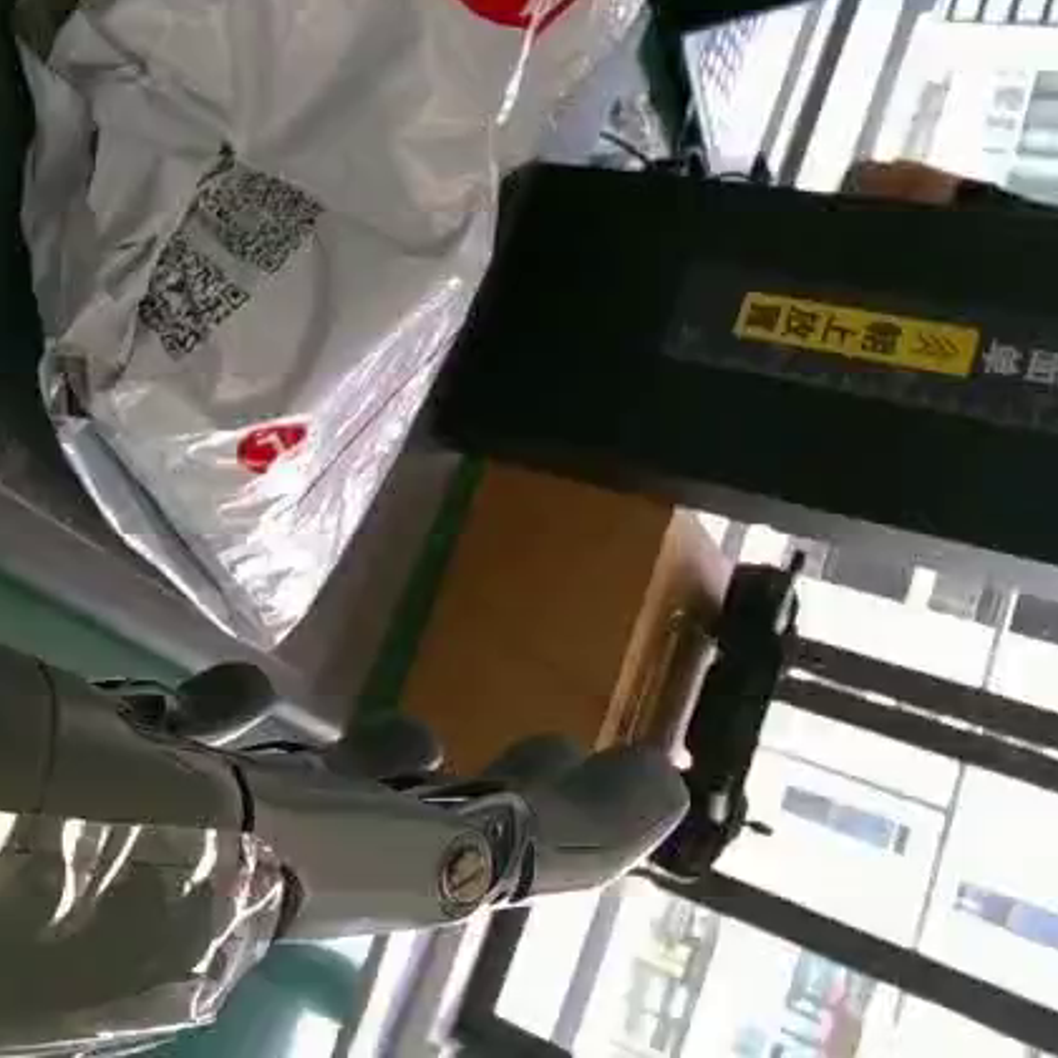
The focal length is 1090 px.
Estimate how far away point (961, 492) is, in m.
0.40
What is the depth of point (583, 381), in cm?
46.9
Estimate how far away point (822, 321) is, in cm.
43.6
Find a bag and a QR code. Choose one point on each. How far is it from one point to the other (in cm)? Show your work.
Bag: at (356, 6), depth ≈ 27.8 cm
QR code: at (187, 303), depth ≈ 27.3 cm
Difference across the image ≈ 8.8 cm
Depth difference = 27.8 - 27.3 = 0.5 cm
Straight-line distance = √(difference across the image² + depth difference²) = √(8.8² + 0.5²) = 8.8 cm
